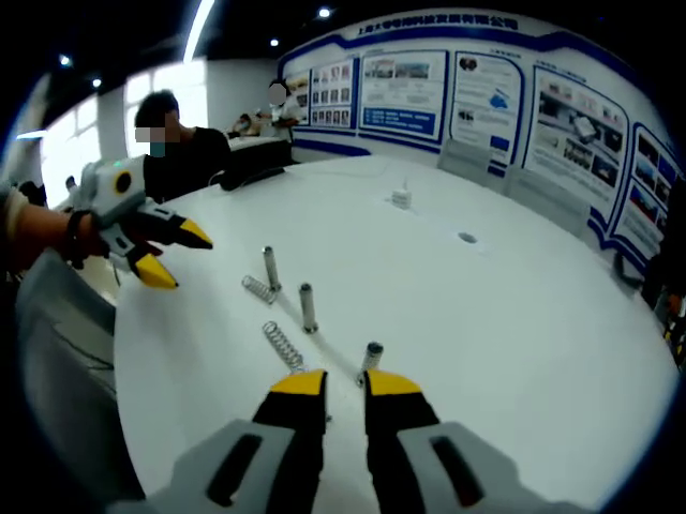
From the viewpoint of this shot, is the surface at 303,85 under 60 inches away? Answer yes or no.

no

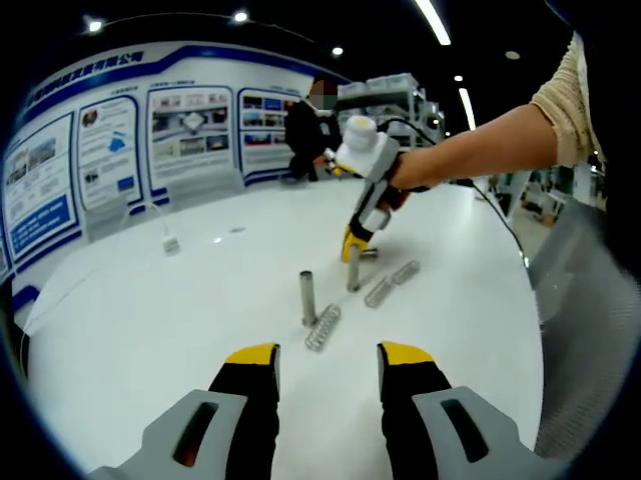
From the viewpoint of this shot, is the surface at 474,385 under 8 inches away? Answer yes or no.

yes

